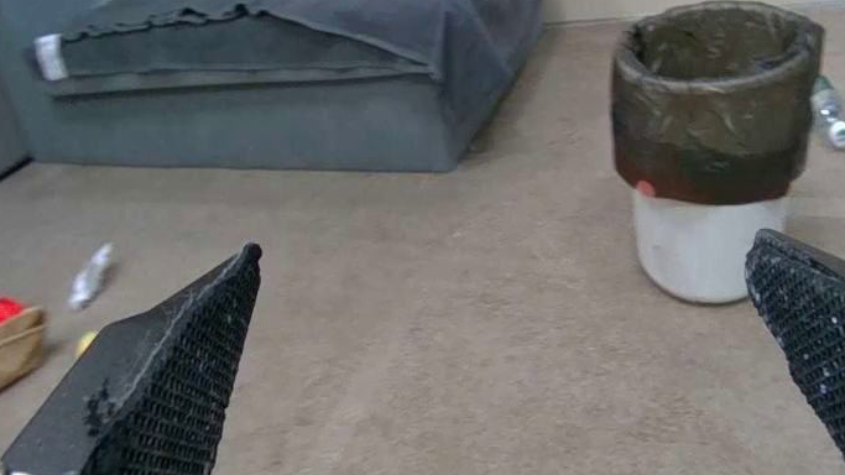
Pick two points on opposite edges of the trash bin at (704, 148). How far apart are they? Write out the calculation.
True size ≈ 23.5 cm
Edges: (612, 134), (803, 164)
Apparent size = √((803 − 612)² + (164 − 134)²) = 193 px
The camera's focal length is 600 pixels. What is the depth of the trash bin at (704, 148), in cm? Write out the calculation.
Distance = focal length × true size / apparent size = 600 × 23.5 / 193 = 73.1 cm
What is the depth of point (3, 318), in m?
1.007
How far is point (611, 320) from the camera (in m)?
0.836
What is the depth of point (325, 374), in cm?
83.7
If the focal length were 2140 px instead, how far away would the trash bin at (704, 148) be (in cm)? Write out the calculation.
Distance = focal length × true size / apparent size = 2140 × 23.5 / 193 = 260.6 cm
